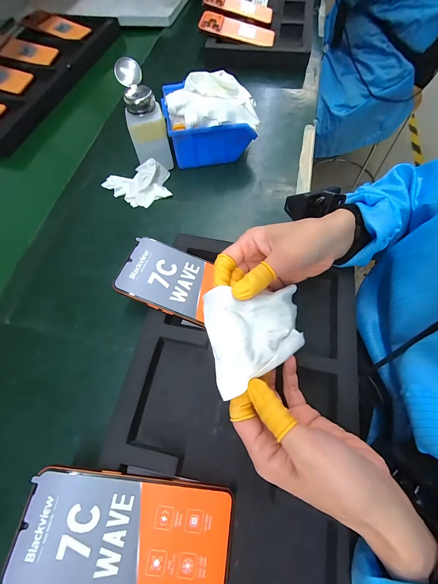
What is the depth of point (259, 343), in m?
0.21
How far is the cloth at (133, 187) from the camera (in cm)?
38.4
